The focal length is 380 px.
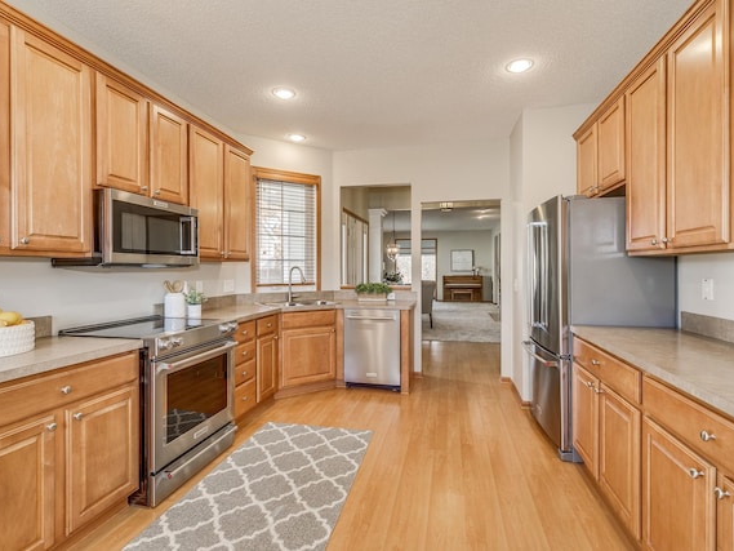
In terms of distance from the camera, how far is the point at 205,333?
2369 millimetres

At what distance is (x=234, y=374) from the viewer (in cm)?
278

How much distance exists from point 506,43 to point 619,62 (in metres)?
0.88

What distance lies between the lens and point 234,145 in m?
3.38

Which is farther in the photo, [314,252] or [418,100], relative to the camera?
[314,252]

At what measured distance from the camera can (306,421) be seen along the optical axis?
10.2ft

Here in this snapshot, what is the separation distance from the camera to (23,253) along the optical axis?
172cm

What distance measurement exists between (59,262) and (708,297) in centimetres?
355

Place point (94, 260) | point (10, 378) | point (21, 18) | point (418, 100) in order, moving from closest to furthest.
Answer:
point (10, 378)
point (21, 18)
point (94, 260)
point (418, 100)

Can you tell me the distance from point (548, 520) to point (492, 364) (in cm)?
308

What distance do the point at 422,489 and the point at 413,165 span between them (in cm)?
338

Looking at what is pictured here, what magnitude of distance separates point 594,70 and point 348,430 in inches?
126

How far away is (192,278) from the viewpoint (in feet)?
10.9

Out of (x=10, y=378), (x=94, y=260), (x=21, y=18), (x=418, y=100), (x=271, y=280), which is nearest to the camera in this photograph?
(x=10, y=378)

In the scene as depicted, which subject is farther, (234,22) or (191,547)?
(234,22)

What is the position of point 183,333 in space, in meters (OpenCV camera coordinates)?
(-1.06, 0.33, 2.17)

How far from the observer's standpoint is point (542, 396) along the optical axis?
2.78 metres

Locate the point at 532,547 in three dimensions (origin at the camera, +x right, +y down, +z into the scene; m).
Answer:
(0.74, 1.23, 1.70)

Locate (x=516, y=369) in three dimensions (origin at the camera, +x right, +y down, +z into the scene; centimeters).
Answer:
(146, 92, 368)

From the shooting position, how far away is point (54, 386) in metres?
1.53

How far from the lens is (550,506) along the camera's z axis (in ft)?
6.53

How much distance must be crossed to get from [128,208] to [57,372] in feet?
3.32
